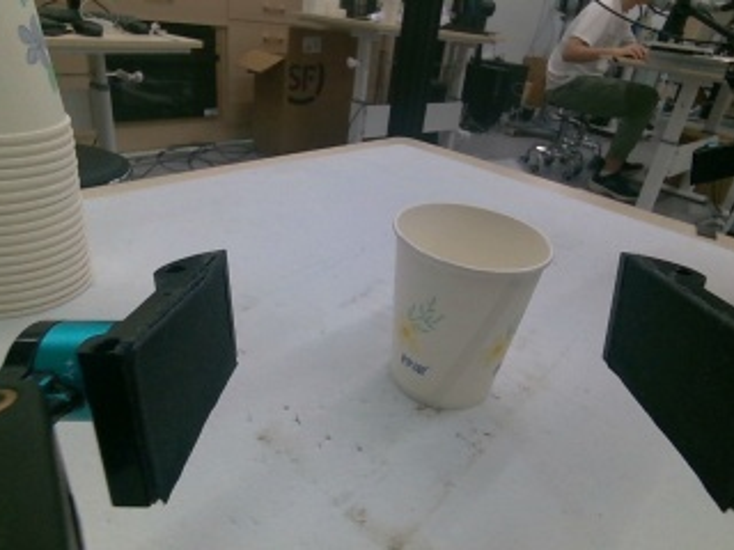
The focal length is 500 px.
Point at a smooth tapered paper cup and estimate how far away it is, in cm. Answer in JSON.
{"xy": [498, 244], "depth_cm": 24.0}
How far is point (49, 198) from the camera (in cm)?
24.6
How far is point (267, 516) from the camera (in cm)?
17.5
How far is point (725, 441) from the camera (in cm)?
6.9
